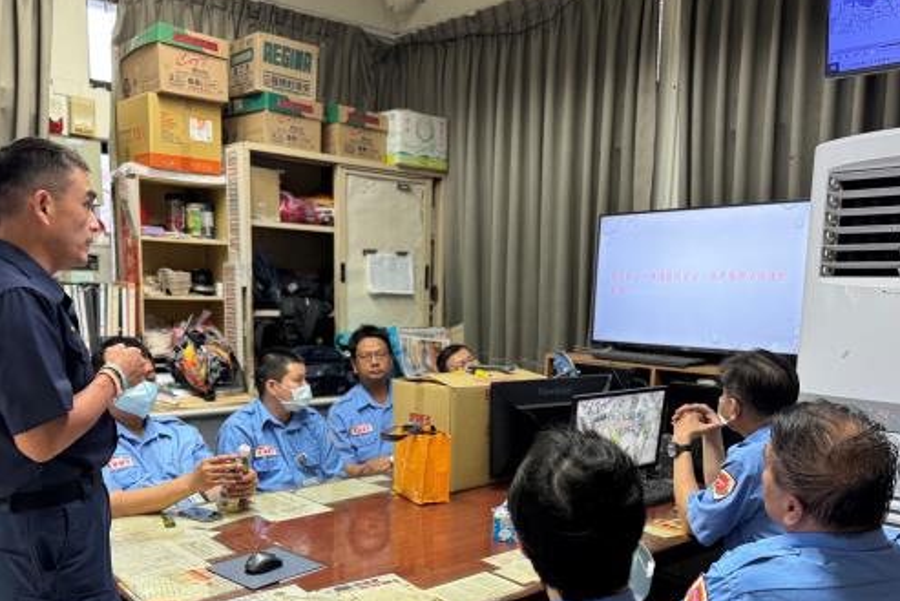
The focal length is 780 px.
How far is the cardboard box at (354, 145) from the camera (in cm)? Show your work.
Endpoints: (322, 138), (385, 147)
Physical size ≈ 33.7 cm
Size in the image = sqrt((385 - 322)^2 + (147 - 138)^2) = 64 px
Distance from the camera = focal length * physical size / size in the image = 780 * 33.7 / 64 = 410.7 cm
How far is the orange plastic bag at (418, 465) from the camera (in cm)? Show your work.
Endpoints: (422, 427), (422, 505)
Physical size ≈ 23.1 cm
Size in the image = 505 - 427 = 78 px
Distance from the camera = focal length * physical size / size in the image = 780 * 23.1 / 78 = 231.0 cm
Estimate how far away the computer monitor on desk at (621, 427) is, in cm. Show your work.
Endpoints: (574, 423), (662, 423)
Physical size ≈ 27.6 cm
Size in the image = 662 - 574 = 88 px
Distance from the camera = focal length * physical size / size in the image = 780 * 27.6 / 88 = 244.6 cm
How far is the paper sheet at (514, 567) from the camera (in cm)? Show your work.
Endpoints: (483, 561), (539, 581)
Physical size ≈ 13.7 cm
Size in the image = sqrt((539 - 483)^2 + (581 - 561)^2) = 59 px
Distance from the camera = focal length * physical size / size in the image = 780 * 13.7 / 59 = 181.1 cm
